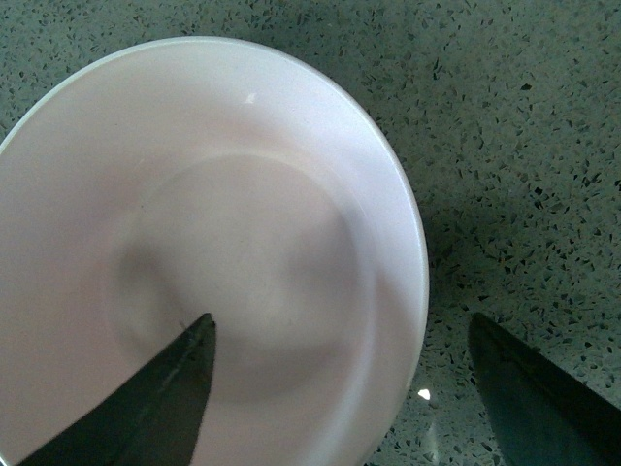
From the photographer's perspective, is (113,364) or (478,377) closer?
(478,377)

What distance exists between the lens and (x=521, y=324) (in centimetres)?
11.3

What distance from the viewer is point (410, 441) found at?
113mm

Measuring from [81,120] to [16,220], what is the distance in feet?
0.109

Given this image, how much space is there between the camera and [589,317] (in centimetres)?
11.0

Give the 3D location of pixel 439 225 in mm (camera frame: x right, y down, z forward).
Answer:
(40, -4, 120)

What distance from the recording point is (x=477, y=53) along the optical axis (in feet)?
0.410

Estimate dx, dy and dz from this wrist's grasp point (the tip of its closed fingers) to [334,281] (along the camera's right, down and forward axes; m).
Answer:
(0.000, -0.009, 0.022)

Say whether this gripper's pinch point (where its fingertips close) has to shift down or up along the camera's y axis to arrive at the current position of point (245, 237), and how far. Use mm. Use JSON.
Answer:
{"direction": "up", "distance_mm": 23}

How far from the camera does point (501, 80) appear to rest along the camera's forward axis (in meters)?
0.123

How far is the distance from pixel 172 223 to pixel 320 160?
56 mm

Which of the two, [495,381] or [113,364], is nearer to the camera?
[495,381]

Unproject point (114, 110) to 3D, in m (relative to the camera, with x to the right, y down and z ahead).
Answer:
(-0.053, -0.035, 0.104)

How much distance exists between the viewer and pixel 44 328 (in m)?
0.115

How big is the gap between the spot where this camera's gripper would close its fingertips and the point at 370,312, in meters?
0.020

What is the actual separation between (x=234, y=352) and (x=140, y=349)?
3.3 cm

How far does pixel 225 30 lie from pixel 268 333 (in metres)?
0.110

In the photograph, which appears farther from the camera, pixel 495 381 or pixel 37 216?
pixel 37 216

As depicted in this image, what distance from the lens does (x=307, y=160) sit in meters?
0.124

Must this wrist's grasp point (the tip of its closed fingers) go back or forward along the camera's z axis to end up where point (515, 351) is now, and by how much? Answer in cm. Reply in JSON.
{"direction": "back", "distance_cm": 1.7}

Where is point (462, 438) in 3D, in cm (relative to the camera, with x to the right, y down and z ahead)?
(4.4, 5.8, 11.1)

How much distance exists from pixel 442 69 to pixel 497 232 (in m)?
0.056

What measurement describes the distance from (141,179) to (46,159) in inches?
1.19

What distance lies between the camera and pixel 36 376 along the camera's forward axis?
109mm

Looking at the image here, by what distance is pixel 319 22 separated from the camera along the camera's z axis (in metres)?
0.136
